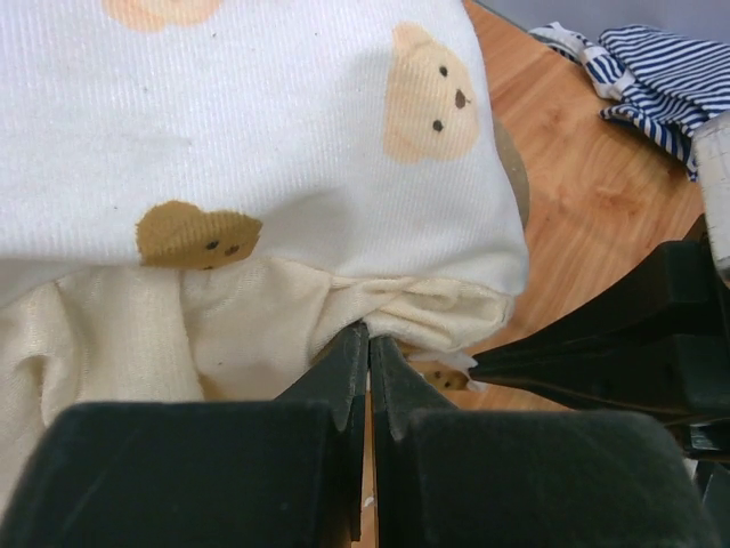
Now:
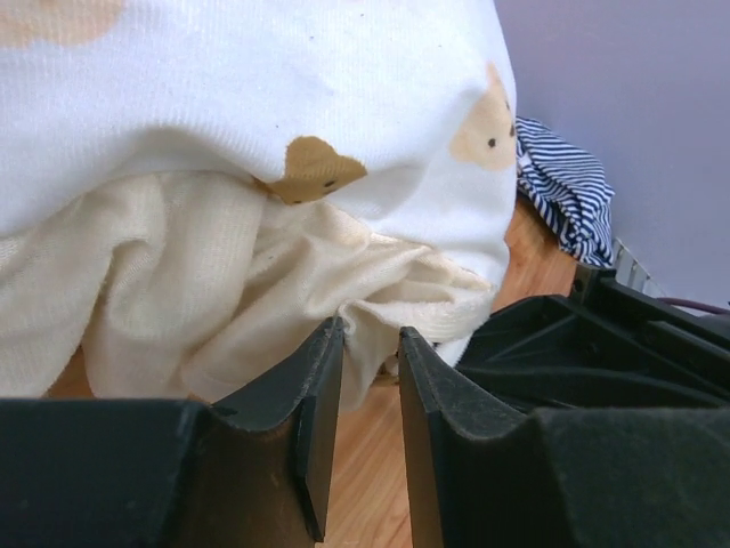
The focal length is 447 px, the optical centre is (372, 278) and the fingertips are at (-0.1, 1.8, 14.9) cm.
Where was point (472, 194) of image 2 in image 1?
[442, 195]
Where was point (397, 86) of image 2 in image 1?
[269, 104]
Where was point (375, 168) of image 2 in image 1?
[264, 212]
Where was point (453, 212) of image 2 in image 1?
[428, 224]
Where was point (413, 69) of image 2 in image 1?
[285, 75]
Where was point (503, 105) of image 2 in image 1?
[434, 74]
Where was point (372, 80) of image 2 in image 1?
[237, 108]
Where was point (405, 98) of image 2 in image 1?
[281, 116]
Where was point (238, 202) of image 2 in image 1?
[144, 285]
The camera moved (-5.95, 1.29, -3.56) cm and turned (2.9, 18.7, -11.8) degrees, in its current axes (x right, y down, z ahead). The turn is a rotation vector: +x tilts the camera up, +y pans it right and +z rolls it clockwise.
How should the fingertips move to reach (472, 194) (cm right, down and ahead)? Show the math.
Same point in image 1: (442, 195)
Lens distortion: small
Corrected for the turn = (442, 195) rotated by (-2.9, -18.7, 11.8) degrees = (309, 219)
Disparity in x = 309 − 472 = -163 px
Pixels from centre = 309 − 372 = -63 px
Depth = (focal length × move right − pixels from centre × move ahead) ÷ disparity = (447 × (-5.95) − (-63) × (-3.56)) ÷ (-163) = (-2659.65 − 224.28) ÷ (-163) = -2883.93 ÷ (-163) = 17.7 cm
Right of the camera = (x − centre x) × depth ÷ focal length = (472 − 372) × 17.7 ÷ 447 = 4.0 cm
Down from the camera = (y − centre y) × depth ÷ focal length = (194 − 278) × 17.7 ÷ 447 = -3.3 cm
From the fingertips = (right, down, depth) − fingertips = (4.0, -3.3, 17.7) − (-0.1, 1.8, 14.9) = (4.1, -5.1, 2.8) cm
Between the fingers? no
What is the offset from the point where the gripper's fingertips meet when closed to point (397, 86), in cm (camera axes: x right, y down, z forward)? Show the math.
Same point in image 1: (269, 104)
Lens distortion: small
Corrected for the turn = (269, 104) rotated by (-2.9, -18.7, 11.8) degrees = (144, 74)
Disparity in x = 144 − 397 = -253 px
Pixels from centre = 144 − 372 = -228 px
Depth = (focal length × move right − pixels from centre × move ahead) ÷ disparity = (447 × (-5.95) − (-228) × (-3.56)) ÷ (-253) = (-2659.65 − 811.68) ÷ (-253) = -3471.33 ÷ (-253) = 13.7 cm
Right of the camera = (x − centre x) × depth ÷ focal length = (397 − 372) × 13.7 ÷ 447 = 0.8 cm
Down from the camera = (y − centre y) × depth ÷ focal length = (86 − 278) × 13.7 ÷ 447 = -5.9 cm
From the fingertips = (right, down, depth) − fingertips = (0.8, -5.9, 13.7) − (-0.1, 1.8, 14.9) = (0.9, -7.7, -1.2) cm
Between the fingers? no
